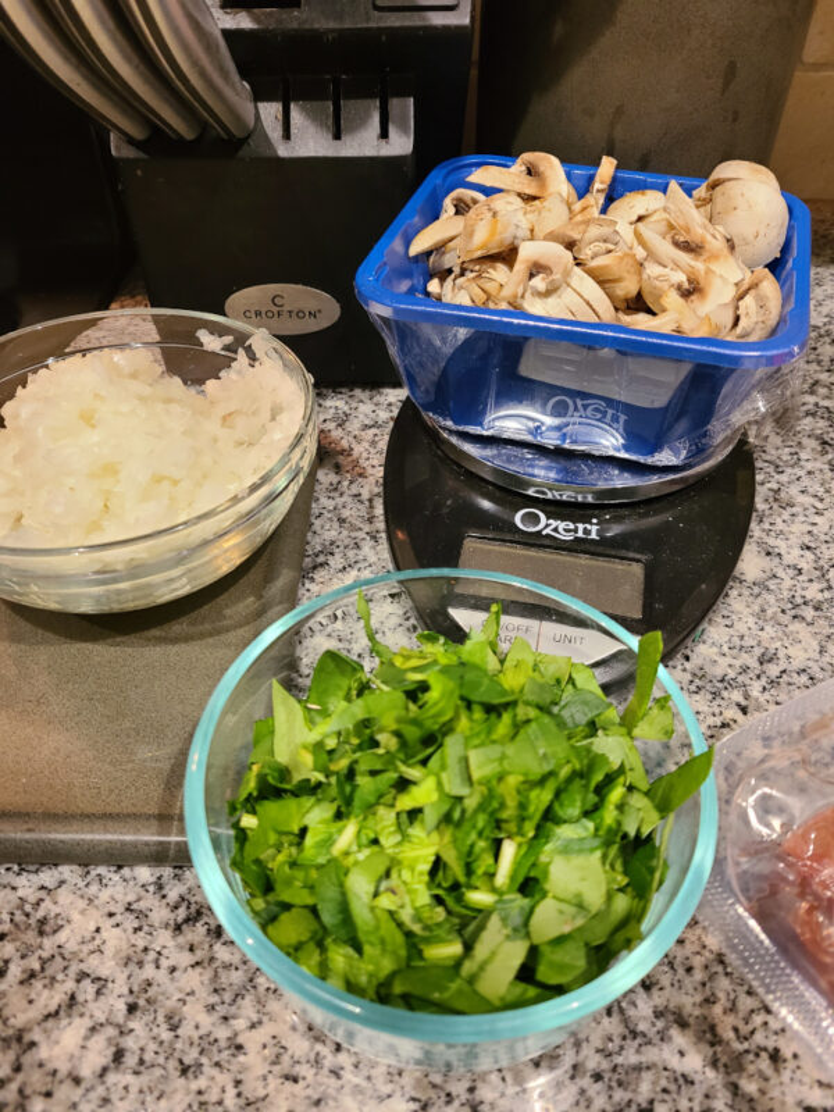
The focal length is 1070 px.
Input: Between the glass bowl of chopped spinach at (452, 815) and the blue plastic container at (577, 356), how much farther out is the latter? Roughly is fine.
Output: 10 centimeters.
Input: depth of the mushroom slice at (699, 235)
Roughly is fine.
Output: 41 centimeters.
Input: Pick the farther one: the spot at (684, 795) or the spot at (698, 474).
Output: The spot at (698, 474).
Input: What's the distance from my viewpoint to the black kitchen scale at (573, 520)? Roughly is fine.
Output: 42 centimeters.
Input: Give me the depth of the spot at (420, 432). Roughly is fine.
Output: 47 centimeters.
